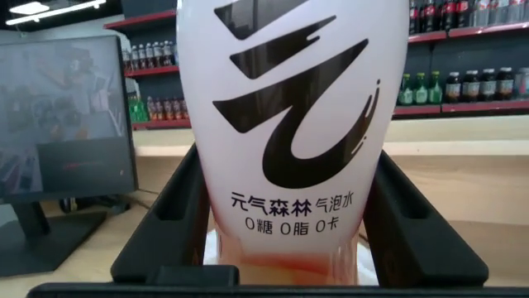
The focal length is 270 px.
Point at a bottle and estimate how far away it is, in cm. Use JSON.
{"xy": [452, 93], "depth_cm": 161.5}
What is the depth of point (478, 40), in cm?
162.7
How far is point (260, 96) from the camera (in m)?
0.062
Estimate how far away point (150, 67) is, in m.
1.939
